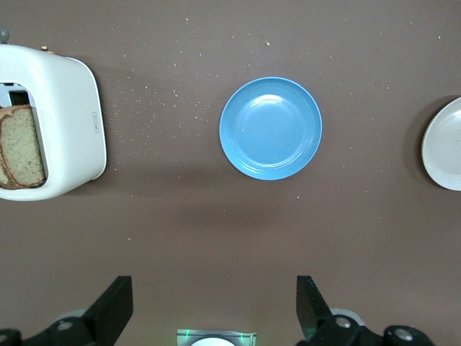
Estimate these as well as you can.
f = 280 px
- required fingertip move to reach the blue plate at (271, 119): 0.084 meters right, 0.139 meters up and 0.398 meters forward
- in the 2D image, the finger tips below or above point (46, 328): Above
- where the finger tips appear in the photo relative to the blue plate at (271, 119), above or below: Below
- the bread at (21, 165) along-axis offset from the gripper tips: 0.209 meters
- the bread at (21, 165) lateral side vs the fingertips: Left
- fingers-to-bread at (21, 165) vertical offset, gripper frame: 0.058 meters up
